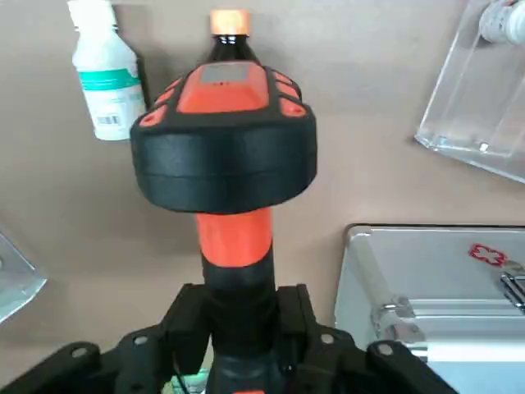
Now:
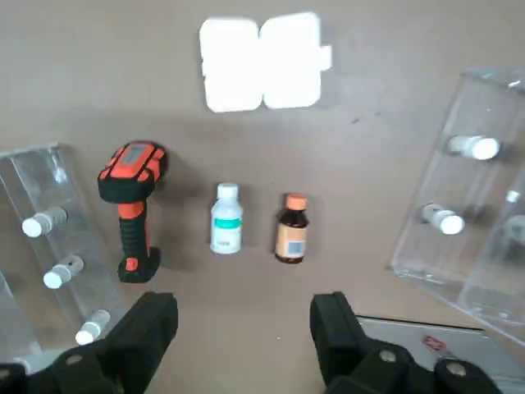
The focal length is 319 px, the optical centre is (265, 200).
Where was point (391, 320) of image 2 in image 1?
[417, 226]
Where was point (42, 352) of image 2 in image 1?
out of view
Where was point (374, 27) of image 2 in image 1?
out of view
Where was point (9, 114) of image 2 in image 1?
out of view
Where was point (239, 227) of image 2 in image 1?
[131, 88]
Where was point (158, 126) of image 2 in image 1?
out of view
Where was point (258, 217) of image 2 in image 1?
[176, 71]
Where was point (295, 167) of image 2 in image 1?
out of view
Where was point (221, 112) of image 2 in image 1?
out of view
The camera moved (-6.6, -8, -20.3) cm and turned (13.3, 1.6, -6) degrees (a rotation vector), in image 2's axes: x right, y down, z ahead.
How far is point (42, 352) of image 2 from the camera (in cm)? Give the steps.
Match in image 1: out of view, so can't triangulate
Depth by eye: about 56.1 cm
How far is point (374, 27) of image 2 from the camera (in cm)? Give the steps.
Match in image 1: out of view, so can't triangulate
Depth by eye: about 41.3 cm
